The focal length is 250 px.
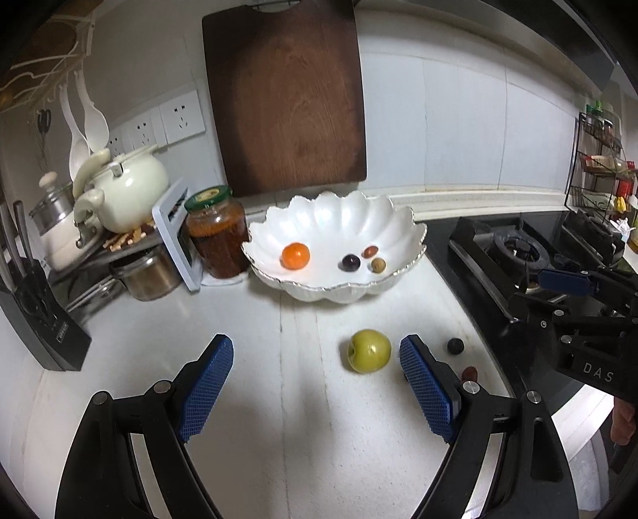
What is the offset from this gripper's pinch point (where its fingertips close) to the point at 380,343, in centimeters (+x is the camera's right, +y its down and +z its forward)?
(6.6, 3.9, 10.6)

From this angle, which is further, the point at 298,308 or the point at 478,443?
the point at 298,308

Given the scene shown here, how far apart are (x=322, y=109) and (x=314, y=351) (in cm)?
38.8

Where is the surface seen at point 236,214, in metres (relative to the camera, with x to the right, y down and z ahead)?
(-0.127, -0.089, 0.369)

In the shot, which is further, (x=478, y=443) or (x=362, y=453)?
(x=362, y=453)

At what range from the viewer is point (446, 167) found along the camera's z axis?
0.48 metres

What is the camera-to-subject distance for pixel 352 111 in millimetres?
368

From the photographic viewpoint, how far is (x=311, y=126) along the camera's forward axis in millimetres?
382

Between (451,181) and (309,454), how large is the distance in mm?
603

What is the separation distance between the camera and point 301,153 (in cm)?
41.2

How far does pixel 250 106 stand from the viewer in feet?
1.14

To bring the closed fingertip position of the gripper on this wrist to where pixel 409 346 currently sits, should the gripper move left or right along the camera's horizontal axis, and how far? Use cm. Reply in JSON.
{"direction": "right", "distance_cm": 4.3}

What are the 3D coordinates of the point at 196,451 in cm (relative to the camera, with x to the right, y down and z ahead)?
(-12.9, 19.7, 18.8)

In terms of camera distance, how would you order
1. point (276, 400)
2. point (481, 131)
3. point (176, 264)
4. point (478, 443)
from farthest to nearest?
point (481, 131) → point (176, 264) → point (276, 400) → point (478, 443)

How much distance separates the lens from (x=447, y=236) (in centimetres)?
43.4

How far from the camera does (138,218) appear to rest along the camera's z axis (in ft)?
1.06

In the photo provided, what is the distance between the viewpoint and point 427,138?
0.43 m

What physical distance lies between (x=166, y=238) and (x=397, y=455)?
391mm

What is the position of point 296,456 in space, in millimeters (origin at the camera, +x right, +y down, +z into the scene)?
(-19, 181, 188)

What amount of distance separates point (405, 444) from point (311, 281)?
26.1 centimetres

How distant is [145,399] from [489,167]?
0.73 m

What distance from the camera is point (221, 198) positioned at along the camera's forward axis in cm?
34.1

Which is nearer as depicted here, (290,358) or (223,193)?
(290,358)

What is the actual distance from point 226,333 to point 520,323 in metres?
0.42

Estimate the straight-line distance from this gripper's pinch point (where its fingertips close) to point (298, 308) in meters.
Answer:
0.22

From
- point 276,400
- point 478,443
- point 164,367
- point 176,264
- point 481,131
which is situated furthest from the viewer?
point 481,131

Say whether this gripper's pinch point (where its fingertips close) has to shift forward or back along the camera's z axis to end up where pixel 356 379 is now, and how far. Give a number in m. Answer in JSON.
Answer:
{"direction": "forward", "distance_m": 0.120}
